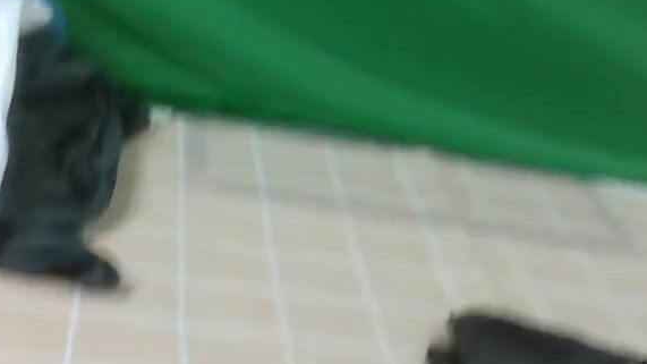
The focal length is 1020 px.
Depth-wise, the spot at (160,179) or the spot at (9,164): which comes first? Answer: the spot at (9,164)
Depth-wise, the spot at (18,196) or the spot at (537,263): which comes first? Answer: the spot at (18,196)
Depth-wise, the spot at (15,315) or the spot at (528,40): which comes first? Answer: the spot at (15,315)
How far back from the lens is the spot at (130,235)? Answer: approx. 508 mm
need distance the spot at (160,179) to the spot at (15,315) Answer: approx. 158 mm
